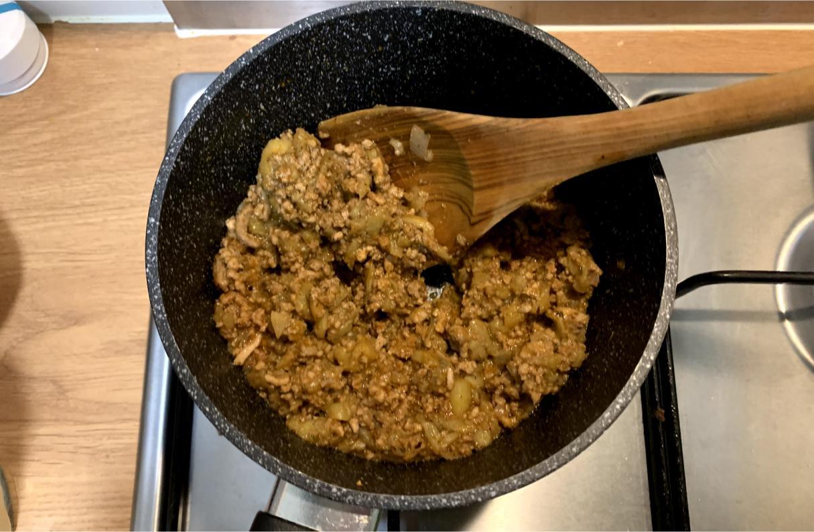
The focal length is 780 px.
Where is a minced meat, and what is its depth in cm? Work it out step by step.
Pixel: (379, 312)
Endpoints: (220, 253), (578, 364)
Span in pixels = √((578 - 220)² + (364 - 253)²) = 375 px
Actual span ≈ 18.7 cm
Depth = focal length · actual span / span in pixels = 780 · 18.7 / 375 = 38.9 cm
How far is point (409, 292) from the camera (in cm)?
39.9
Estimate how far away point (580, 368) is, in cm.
37.7
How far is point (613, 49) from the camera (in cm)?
46.3
